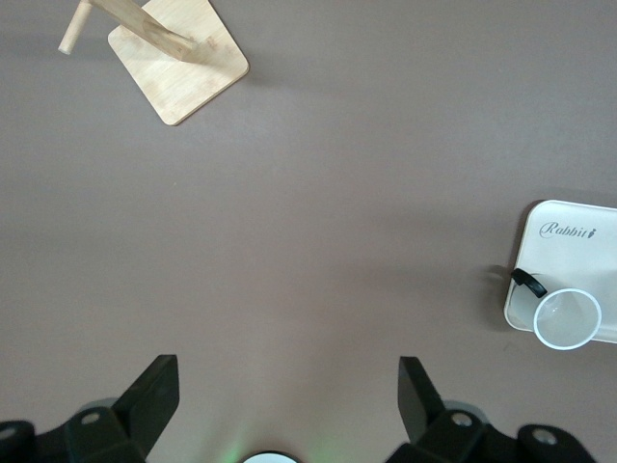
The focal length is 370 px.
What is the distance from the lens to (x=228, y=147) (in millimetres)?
591

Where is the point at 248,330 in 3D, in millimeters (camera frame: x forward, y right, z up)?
(651, -111, -165)

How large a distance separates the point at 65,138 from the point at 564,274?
0.843m

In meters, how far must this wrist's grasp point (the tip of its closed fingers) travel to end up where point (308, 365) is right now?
0.523

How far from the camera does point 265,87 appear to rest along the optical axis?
0.571 metres

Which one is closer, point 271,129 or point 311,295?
point 271,129

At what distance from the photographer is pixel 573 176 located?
0.579 m

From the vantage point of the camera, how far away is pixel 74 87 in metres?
0.581

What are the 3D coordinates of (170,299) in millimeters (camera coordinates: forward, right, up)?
(646, -245, -111)

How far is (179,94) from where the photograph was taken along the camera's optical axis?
0.569 meters

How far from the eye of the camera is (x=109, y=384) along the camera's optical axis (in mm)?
683

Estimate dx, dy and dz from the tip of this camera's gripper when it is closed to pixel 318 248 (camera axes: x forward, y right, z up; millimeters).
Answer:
(453, 22, 41)

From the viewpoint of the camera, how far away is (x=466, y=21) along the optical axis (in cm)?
54.1

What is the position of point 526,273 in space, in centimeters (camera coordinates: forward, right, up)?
(57.2, 33.2, -5.8)

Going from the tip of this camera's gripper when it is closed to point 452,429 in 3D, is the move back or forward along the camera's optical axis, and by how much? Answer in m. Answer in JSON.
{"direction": "back", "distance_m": 0.064}

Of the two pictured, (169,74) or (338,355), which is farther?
(338,355)

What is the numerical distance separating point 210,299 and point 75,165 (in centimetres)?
31.1

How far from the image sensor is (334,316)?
0.640 m

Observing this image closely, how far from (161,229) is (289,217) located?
216mm

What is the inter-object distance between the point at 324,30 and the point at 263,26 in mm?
91

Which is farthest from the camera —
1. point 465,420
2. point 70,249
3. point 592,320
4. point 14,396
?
point 14,396

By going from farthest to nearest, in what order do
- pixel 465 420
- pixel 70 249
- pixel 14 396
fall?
pixel 14 396 → pixel 70 249 → pixel 465 420

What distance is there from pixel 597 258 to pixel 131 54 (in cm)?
80.2

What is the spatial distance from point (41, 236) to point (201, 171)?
303mm

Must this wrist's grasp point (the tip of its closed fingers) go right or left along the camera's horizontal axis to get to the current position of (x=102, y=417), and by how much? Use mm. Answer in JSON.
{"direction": "left", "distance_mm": 49}

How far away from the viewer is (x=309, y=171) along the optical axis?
59.3cm

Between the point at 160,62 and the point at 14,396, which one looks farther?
the point at 14,396
